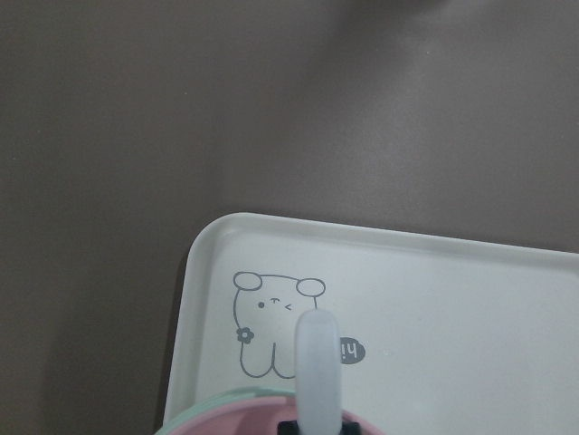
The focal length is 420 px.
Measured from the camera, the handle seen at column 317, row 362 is 16.1 cm away.
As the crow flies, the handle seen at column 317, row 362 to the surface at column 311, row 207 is 14.3 cm.
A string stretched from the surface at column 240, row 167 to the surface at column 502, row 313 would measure 20.8 cm.
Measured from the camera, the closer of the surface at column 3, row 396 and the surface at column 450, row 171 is the surface at column 3, row 396.
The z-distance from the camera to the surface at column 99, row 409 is 23.6 cm.
